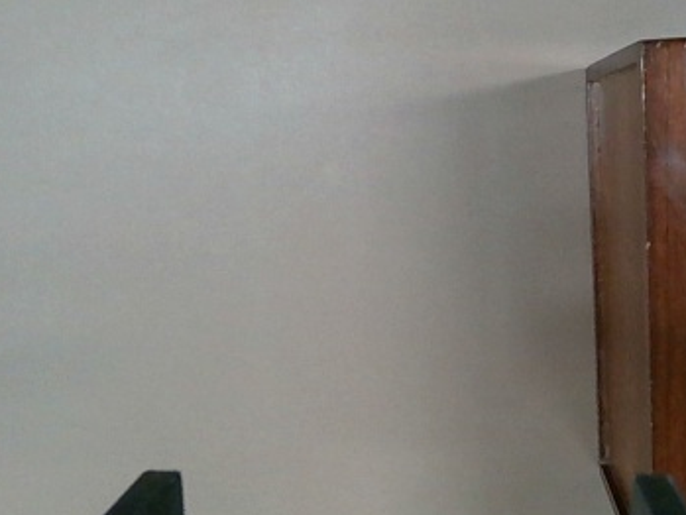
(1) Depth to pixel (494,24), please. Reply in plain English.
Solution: The depth of pixel (494,24) is 59.7 cm.
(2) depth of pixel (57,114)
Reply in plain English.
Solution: Pixel (57,114) appears at a camera distance of 67.1 cm.
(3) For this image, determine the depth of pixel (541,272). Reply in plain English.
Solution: Measured from the camera, pixel (541,272) is 62.3 cm away.
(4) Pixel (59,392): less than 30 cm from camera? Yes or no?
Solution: no
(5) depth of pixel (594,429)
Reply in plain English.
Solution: Relative to the camera, pixel (594,429) sits at a depth of 63.6 cm.
